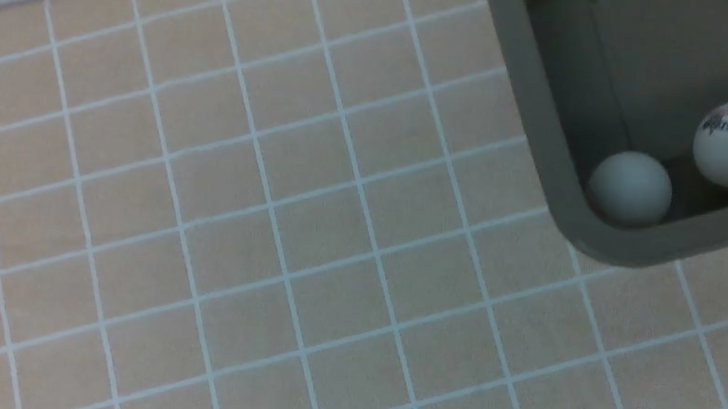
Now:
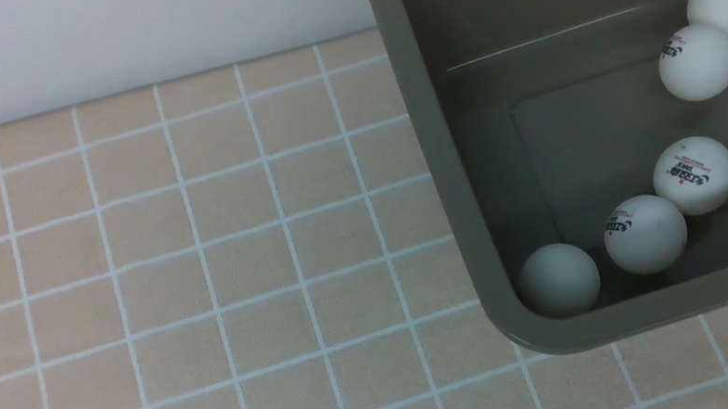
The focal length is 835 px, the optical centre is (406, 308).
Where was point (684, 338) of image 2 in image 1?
out of view
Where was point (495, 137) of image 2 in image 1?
[571, 35]
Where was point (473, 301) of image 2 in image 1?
[537, 209]
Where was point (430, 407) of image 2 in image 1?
[482, 318]
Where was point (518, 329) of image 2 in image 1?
[587, 245]
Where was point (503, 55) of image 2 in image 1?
out of view
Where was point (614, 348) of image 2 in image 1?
[678, 268]
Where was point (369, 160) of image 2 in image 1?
[435, 54]
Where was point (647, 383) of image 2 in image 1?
[710, 308]
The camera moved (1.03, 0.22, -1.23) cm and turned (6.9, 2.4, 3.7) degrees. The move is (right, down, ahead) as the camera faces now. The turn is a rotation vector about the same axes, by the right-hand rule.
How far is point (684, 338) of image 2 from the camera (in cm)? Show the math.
Match in image 1: out of view, so can't triangulate
Estimated depth ≈ 43.2 cm
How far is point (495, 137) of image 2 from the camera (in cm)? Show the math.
Match in image 1: (571, 35)
Lens distortion: small
With the camera's turn undone = (571, 35) rotated by (-6.9, -2.4, -3.7) degrees = (516, 136)
Shift in x = 516 - 495 = 21 px
Pixels from centre = 516 - 406 = 110 px
Depth = (focal length * move right - pixels from centre * move ahead) / shift = (835 * 1.03 - 110 * (-1.23)) / 21 = (860.05 - (-135.3)) / 21 = 995.35 / 21 = 47.4 cm
